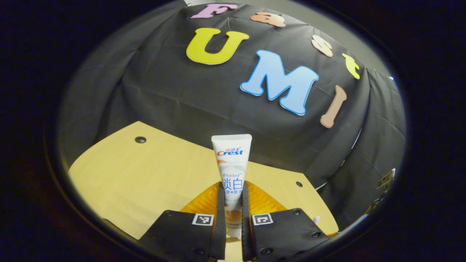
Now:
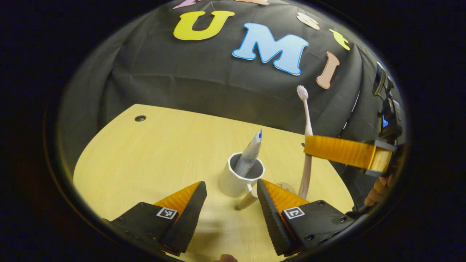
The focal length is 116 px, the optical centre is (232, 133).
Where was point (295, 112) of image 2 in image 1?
[294, 152]
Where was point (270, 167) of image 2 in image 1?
hidden
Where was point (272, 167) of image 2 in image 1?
hidden
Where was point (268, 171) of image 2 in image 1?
hidden
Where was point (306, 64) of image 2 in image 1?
[312, 101]
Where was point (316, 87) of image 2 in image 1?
[319, 127]
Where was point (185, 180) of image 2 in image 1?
hidden
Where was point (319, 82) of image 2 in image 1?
[323, 122]
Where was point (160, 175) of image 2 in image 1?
[152, 203]
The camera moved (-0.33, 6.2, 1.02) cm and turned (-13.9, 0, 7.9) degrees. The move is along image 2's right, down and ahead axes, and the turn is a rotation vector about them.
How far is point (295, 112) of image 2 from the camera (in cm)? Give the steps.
In image 1: (294, 152)
Lens distortion: too large to triangulate
Depth by eye ≈ 60.9 cm
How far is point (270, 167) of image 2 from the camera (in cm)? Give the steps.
In image 1: hidden, so can't triangulate
Depth by eye ≈ 33.9 cm
